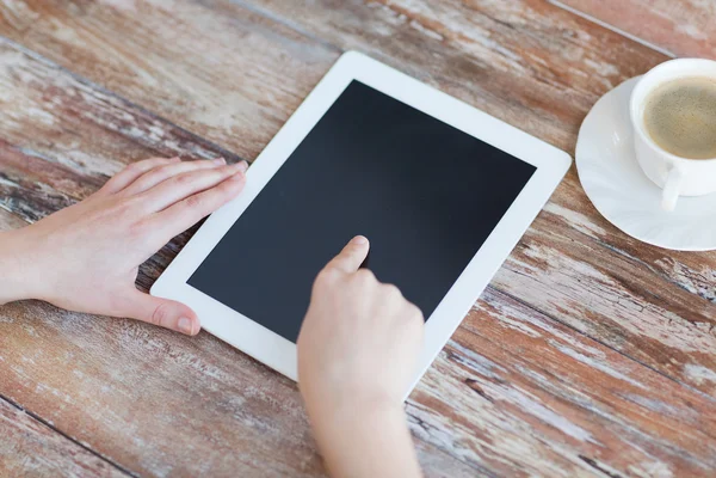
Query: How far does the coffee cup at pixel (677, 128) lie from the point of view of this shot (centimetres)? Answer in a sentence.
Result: From the viewpoint of this photo, the coffee cup at pixel (677, 128) is 75.9 cm away.
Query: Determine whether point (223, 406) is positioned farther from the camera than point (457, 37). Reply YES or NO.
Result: NO.
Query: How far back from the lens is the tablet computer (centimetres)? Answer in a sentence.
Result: The tablet computer is at a depth of 80.6 cm.
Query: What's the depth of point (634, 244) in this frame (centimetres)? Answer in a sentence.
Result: In camera coordinates, point (634, 244) has a depth of 78.4 cm.
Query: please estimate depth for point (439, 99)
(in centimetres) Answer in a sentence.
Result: The z-distance from the camera to point (439, 99) is 83.9 cm.
